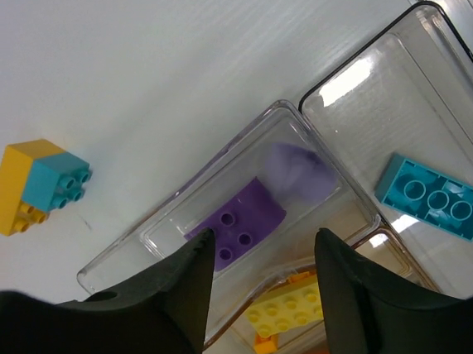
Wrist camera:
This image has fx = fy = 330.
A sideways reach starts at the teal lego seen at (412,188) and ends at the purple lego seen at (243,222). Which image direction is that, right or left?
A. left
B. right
A
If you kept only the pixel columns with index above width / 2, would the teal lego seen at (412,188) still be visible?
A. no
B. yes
B
